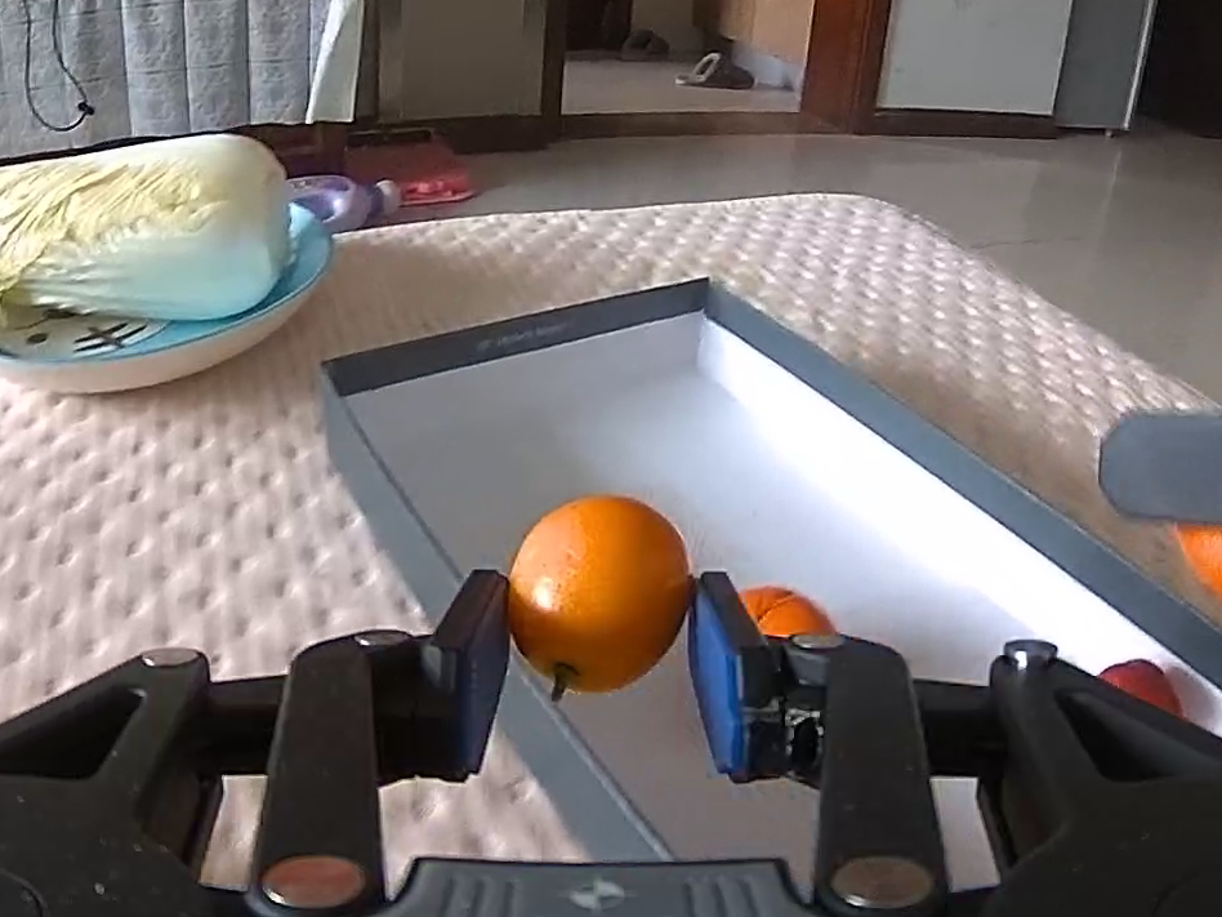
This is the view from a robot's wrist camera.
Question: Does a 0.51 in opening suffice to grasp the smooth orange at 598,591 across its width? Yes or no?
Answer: no

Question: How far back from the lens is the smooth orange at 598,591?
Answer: Approximately 13.9 cm.

